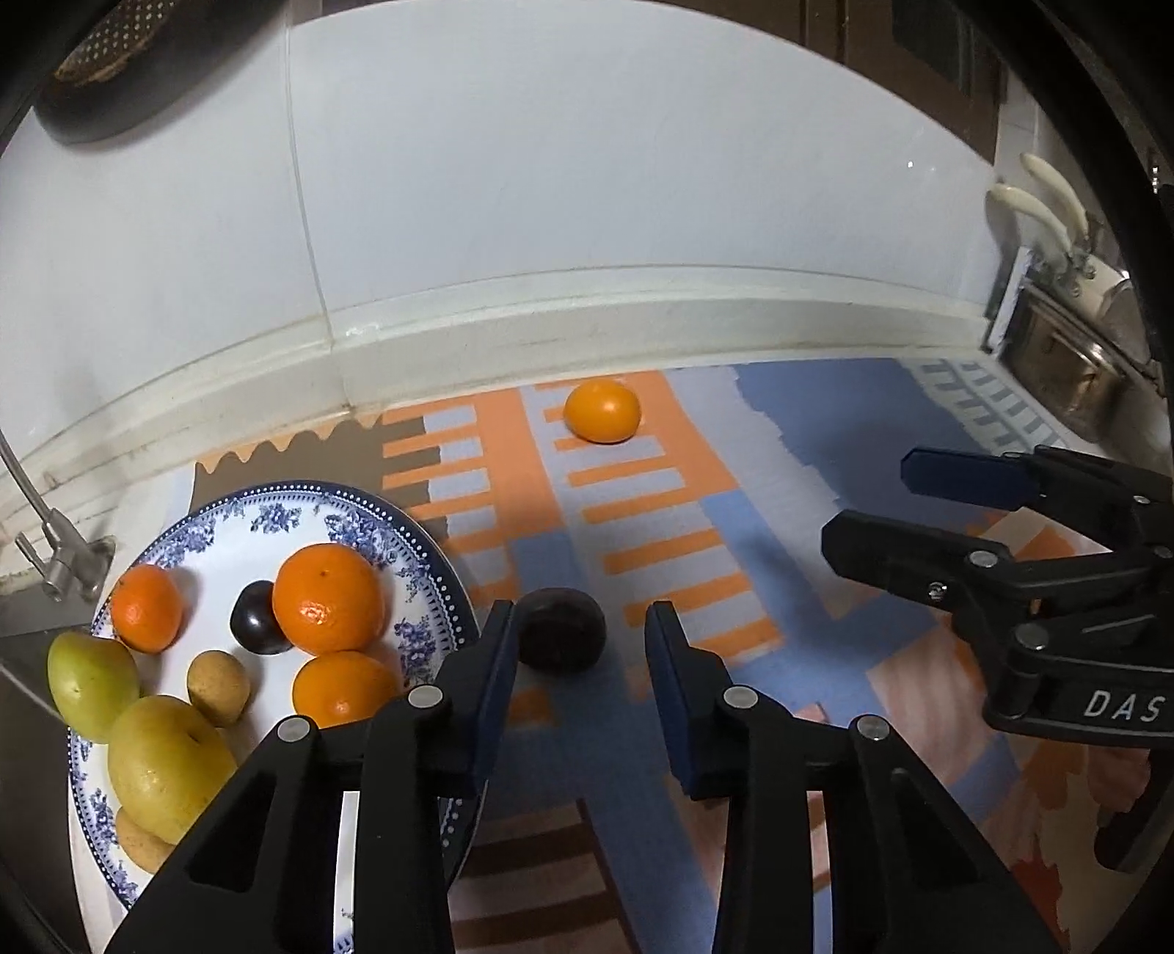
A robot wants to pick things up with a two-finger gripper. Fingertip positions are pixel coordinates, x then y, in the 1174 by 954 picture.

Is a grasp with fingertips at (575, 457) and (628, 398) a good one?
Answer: Yes

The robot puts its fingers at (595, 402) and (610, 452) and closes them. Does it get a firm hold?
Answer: Yes

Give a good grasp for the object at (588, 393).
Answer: [[531, 437], [668, 417]]

